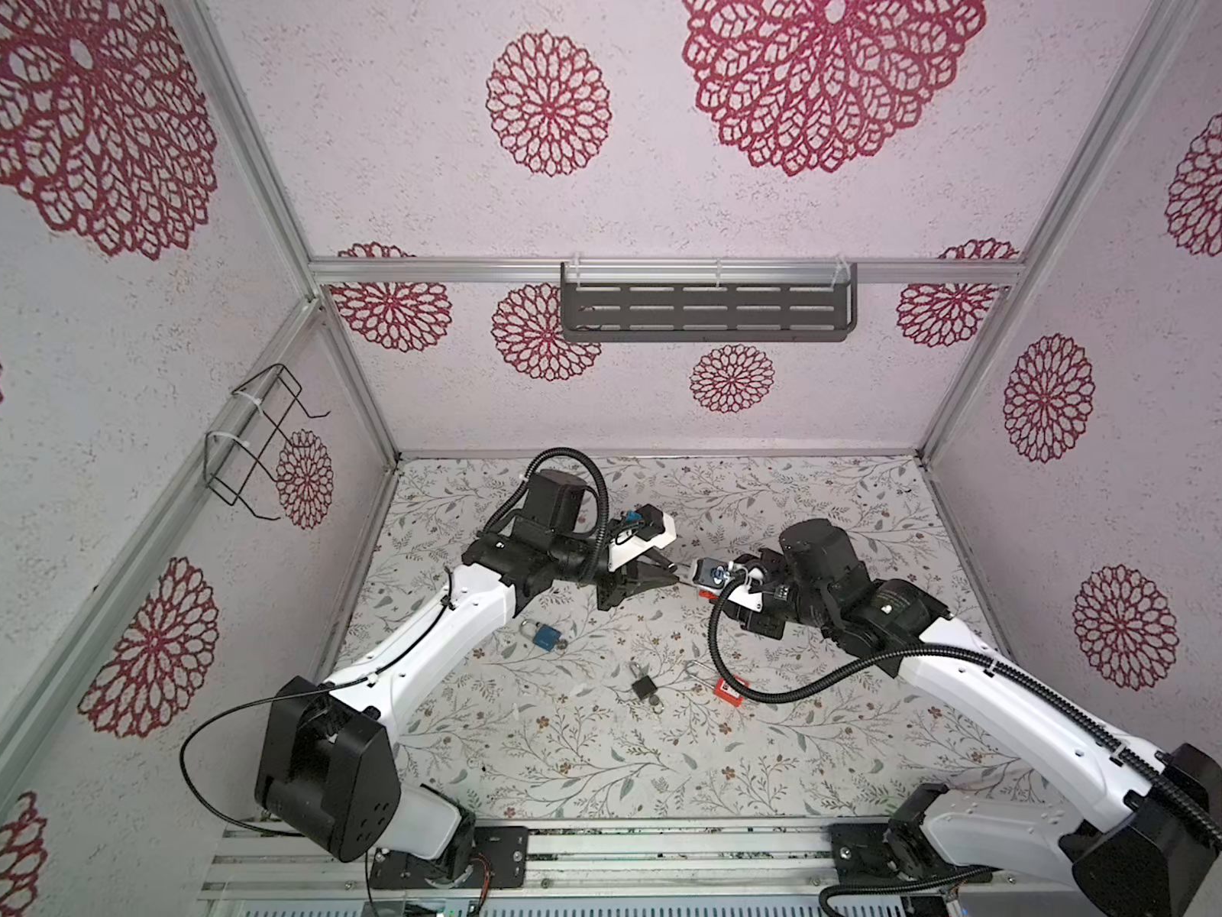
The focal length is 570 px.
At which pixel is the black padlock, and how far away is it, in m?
(644, 685), 0.907 m
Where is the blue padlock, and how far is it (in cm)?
(547, 637), 95.7 cm
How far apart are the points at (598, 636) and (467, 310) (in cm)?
62.3
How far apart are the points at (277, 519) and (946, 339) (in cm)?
116.3
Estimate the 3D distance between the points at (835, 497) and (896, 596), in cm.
64.8
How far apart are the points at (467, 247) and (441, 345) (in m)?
0.208
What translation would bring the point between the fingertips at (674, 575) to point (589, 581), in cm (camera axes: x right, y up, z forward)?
-10.7, -0.1, -6.0
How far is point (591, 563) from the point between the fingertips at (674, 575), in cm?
12.8
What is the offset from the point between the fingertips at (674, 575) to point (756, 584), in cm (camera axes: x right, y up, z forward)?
8.5, 0.1, -10.2
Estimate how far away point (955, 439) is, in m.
1.208
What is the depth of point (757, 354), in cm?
110.5
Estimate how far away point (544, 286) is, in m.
0.981
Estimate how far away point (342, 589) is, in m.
1.083
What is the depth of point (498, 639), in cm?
96.1
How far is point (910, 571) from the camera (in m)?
1.052
